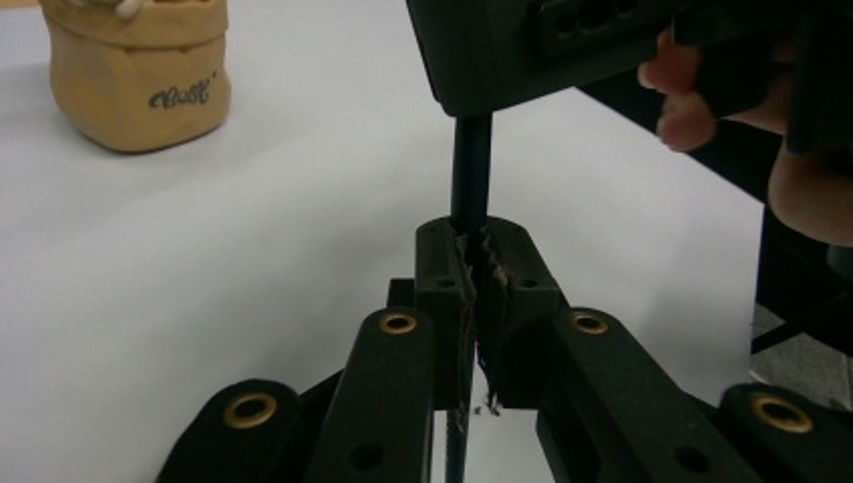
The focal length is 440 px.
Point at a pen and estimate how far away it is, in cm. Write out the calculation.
Position in the image: (473, 170)
Endpoints: (467, 232), (474, 118)
Size in pixels = sqrt((474 - 467)**2 + (232 - 118)**2) = 114 px
True size ~ 2.2 cm
Depth = focal length * true size / size in pixels = 440 * 2.2 / 114 = 8.5 cm
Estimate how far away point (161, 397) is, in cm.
16.0
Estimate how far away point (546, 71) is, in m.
0.083
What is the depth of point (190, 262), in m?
0.200
